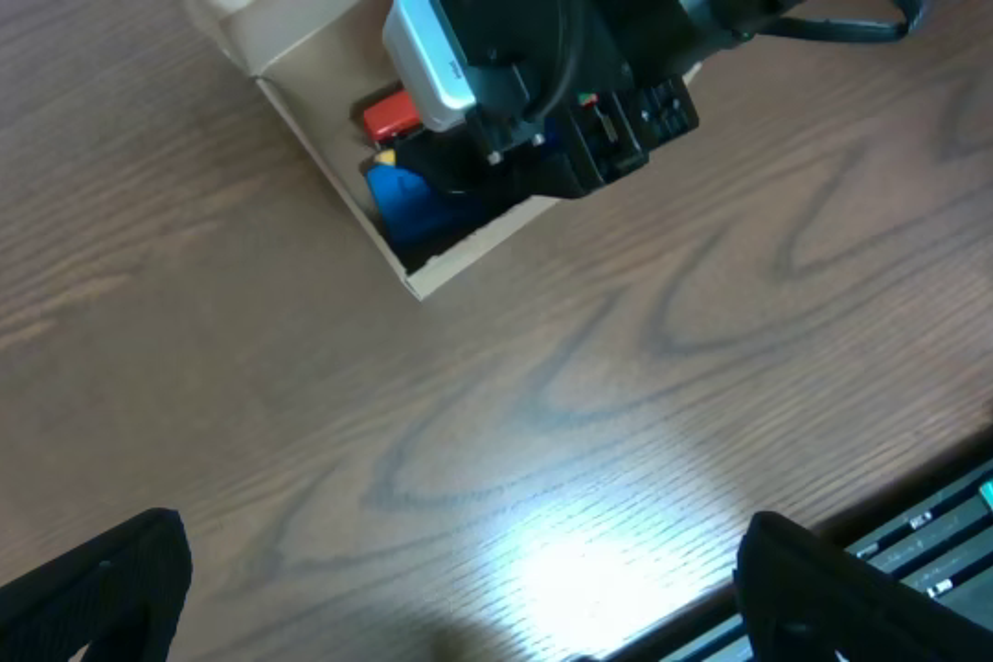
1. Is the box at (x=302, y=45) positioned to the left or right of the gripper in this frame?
left
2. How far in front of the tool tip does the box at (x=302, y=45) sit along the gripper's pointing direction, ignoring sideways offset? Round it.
15 in
